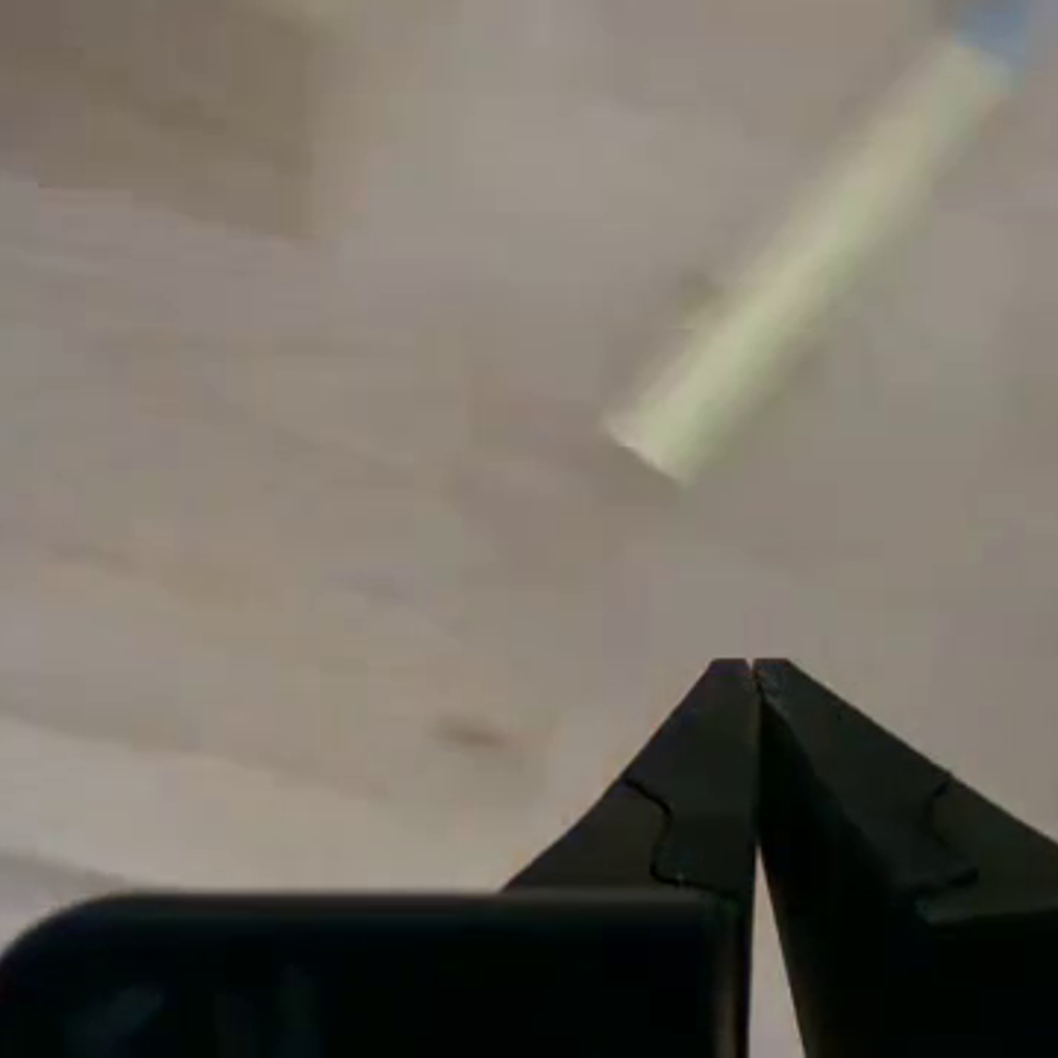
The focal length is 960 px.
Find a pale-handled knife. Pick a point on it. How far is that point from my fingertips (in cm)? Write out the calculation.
Where the fingertips would meet: at (746, 699), depth ~ 10.9 cm
Pale-handled knife: at (797, 268), depth ~ 22.2 cm
Ahead = object depth - fingertip depth = 22.2 - 10.9 = 11.3 cm
Right of the fingertips ~ 2.3 cm
Down from the fingertips ~ -8.1 cm
Distance = sqrt(ahead**2 + right**2 + down**2) = sqrt(11.3**2 + 2.3**2 + (-8.1)**2) = 14.1 cm
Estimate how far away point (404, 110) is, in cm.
22.0
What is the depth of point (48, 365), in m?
0.243
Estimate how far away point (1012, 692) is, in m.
0.246
